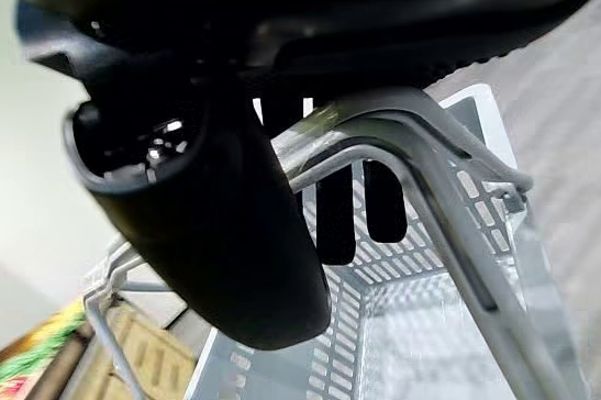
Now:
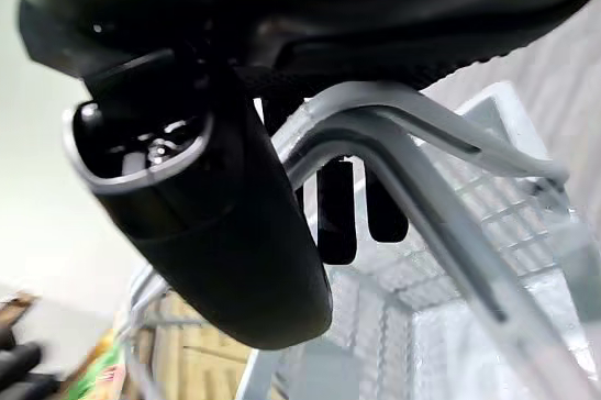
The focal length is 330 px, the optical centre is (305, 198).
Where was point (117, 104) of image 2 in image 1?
on the gripper
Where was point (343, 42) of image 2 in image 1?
on the gripper
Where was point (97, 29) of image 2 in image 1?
on the gripper
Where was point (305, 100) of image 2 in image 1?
moved
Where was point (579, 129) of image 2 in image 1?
out of view
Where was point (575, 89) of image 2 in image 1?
out of view
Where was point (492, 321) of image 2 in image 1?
moved
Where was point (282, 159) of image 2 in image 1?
moved
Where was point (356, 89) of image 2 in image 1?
moved
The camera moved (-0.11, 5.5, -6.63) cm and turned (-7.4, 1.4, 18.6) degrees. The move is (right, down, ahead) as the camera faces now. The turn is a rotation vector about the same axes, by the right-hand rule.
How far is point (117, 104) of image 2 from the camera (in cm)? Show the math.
Match in image 1: it moves with the camera, so can't triangulate
Depth ≈ 5.3 cm
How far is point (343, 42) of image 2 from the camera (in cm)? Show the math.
Match in image 1: it moves with the camera, so can't triangulate
Depth ≈ 5.5 cm
